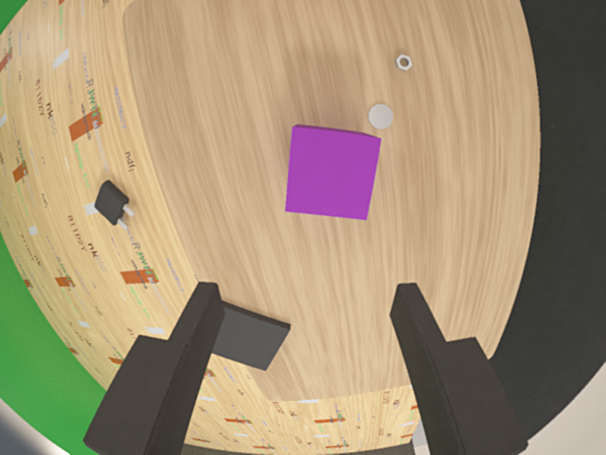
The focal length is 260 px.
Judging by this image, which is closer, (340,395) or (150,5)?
(150,5)

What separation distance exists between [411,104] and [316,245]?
16.1 cm

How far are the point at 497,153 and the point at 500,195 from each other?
0.159 feet

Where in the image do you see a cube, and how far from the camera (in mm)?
(331, 172), 168 mm

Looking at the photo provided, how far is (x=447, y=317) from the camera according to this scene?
297 mm

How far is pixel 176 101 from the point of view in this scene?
0.201 meters

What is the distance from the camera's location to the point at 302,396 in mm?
382

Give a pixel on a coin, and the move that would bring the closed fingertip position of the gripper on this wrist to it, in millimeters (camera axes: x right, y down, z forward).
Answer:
(380, 116), offset (64, -126, 94)

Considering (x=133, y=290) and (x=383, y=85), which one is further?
(x=133, y=290)

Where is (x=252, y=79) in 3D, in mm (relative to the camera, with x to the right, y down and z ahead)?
(-43, -126, 193)

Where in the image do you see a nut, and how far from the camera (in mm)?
[406,60], 177 mm

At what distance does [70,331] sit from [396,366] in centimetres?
64.7

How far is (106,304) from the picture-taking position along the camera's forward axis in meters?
0.316

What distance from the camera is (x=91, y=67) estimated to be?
178 millimetres

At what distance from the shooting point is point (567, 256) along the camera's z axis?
349 millimetres

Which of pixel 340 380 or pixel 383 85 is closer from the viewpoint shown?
pixel 383 85

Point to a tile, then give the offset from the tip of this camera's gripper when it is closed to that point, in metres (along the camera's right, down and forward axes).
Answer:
(249, 336), offset (-0.069, 0.107, 0.196)

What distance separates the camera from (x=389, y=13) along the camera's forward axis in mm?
162

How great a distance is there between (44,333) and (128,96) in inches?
23.08

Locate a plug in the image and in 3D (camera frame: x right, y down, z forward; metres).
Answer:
(113, 204), at (-0.204, -0.025, 0.227)

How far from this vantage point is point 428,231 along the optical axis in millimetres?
247

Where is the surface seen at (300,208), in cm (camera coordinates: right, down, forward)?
(-0.2, -1.3, 17.9)
